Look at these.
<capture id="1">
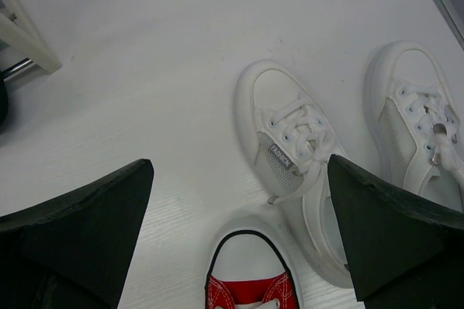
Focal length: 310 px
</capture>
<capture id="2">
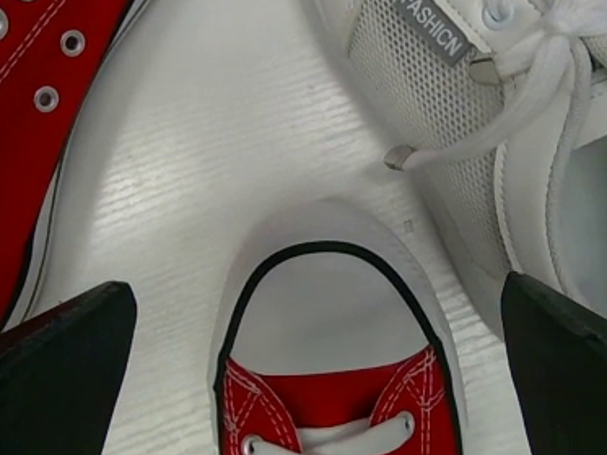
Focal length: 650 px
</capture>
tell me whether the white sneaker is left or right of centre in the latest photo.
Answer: Right.
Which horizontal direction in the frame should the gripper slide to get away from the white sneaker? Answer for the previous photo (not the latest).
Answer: Left.
